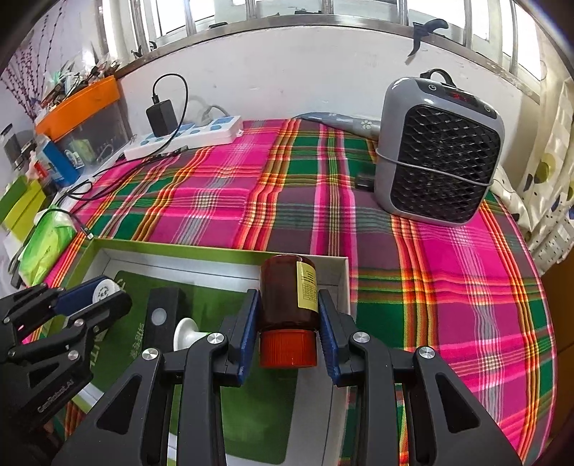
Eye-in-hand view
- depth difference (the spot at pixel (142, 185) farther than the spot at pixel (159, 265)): 104 mm
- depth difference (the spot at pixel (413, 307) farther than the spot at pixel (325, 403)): 34 mm
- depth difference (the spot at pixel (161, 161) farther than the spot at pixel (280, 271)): 214 mm
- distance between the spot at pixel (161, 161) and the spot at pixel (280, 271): 336 mm
